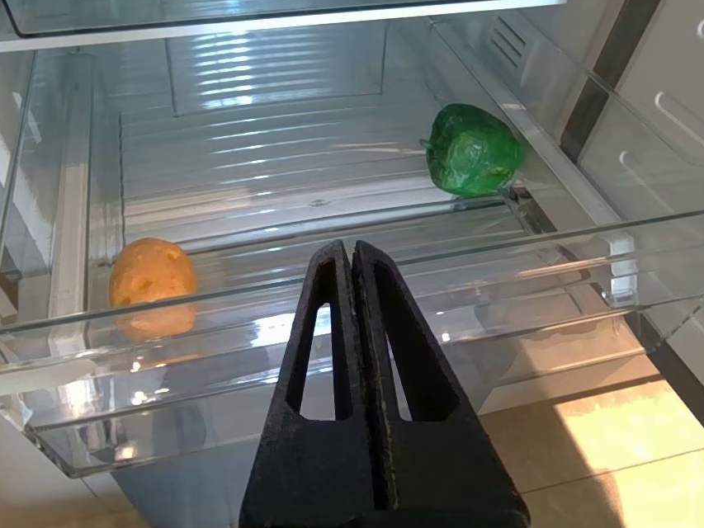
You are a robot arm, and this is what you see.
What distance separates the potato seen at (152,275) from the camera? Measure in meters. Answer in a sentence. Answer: The potato seen at (152,275) sits 0.352 meters from the camera.
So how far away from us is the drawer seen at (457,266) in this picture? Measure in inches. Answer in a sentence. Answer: The estimated depth of the drawer seen at (457,266) from the camera is 11.8 inches.
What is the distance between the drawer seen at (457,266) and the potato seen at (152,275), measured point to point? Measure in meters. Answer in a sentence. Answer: Measured in 3D, the distance from the drawer seen at (457,266) to the potato seen at (152,275) is 0.200 meters.
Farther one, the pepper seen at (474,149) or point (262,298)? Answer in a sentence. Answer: Of the pepper seen at (474,149) and point (262,298), the more distant from the viewpoint is the pepper seen at (474,149).
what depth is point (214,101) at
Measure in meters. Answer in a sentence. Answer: Point (214,101) appears at a camera distance of 0.571 meters.
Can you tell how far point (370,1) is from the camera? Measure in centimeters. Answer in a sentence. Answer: From the viewpoint of this photo, point (370,1) is 42.9 centimeters away.
